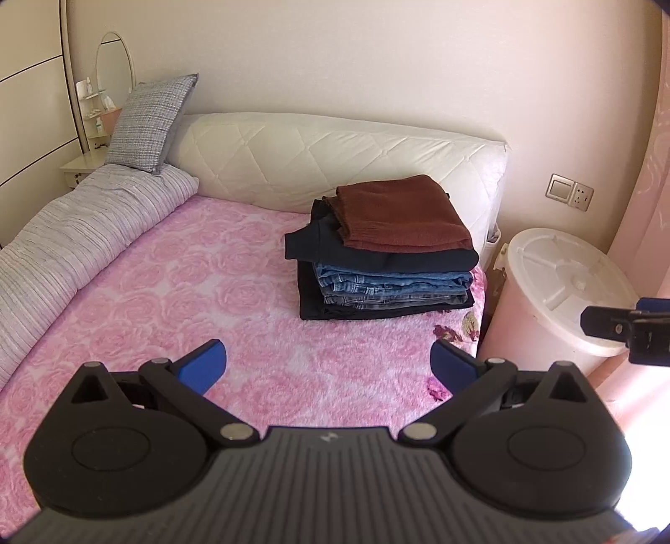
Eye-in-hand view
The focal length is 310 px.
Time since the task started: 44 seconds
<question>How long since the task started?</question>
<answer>44 seconds.</answer>
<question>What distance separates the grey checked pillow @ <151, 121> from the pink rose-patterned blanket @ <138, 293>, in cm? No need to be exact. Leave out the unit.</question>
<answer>68</answer>
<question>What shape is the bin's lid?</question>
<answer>Round.</answer>
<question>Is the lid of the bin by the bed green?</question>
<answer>No, it's white.</answer>
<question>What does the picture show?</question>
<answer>A bedroom with a pink floral bed, a stack of folded clothes on it, a grey pillow, and a lidded bin beside it, with black gripper parts in the foreground.</answer>
